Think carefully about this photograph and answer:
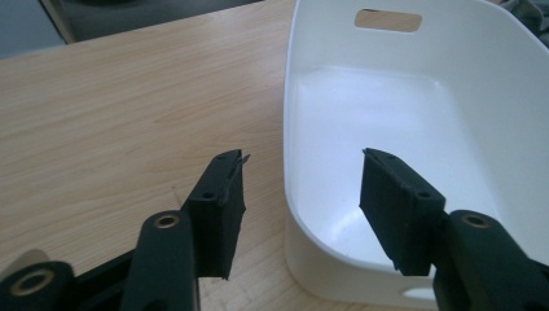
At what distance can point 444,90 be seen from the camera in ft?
1.069

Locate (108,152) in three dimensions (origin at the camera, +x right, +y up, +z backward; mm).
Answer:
(-151, 3, -253)

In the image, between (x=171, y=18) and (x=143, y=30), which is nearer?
(x=143, y=30)

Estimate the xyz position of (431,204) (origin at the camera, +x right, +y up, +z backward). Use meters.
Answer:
(0.039, -0.012, -0.070)

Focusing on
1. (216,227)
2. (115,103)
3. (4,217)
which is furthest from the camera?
(115,103)

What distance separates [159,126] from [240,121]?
7.9 cm

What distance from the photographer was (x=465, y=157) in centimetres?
27.5

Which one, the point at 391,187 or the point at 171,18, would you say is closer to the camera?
the point at 391,187

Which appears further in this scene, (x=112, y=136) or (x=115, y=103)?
(x=115, y=103)

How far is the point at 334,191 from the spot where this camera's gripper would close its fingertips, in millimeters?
137

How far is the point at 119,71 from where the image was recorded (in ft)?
1.058

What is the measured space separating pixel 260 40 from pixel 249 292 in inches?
12.28

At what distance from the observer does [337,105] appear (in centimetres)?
30.8

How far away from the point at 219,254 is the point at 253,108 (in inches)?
9.28

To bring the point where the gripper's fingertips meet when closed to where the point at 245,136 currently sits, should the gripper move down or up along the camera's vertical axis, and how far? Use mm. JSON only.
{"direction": "up", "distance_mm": 26}

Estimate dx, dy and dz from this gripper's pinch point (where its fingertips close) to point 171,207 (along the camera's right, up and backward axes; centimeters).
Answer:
(-9.2, -3.4, -11.0)

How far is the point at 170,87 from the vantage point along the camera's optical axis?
311mm

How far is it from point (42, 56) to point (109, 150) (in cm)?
18.7

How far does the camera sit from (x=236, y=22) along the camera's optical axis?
40.6cm

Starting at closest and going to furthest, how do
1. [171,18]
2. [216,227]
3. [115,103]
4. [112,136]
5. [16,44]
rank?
1. [216,227]
2. [112,136]
3. [115,103]
4. [16,44]
5. [171,18]

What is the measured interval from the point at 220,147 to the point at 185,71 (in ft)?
0.407

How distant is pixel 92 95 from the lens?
0.296 m

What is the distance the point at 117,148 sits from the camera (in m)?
0.256

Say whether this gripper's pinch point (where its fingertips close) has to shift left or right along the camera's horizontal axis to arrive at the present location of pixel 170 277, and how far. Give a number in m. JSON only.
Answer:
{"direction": "left", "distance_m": 0.029}

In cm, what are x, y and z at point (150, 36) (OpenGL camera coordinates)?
(-16.5, 15.7, -37.1)

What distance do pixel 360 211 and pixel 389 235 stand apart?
0.154 m

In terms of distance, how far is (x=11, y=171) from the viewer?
23.5cm
